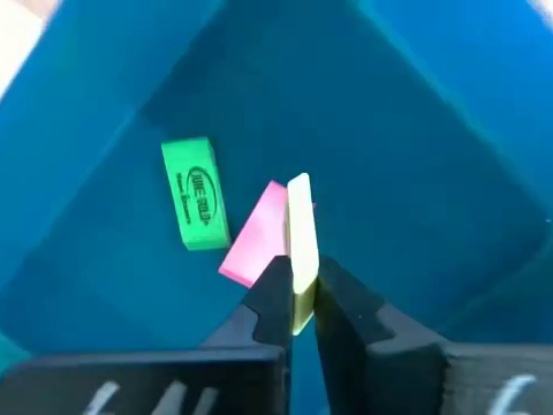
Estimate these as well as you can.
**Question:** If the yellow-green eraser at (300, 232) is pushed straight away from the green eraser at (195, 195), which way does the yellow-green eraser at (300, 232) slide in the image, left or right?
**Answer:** right

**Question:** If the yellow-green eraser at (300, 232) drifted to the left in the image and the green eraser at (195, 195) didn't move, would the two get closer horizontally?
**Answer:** yes

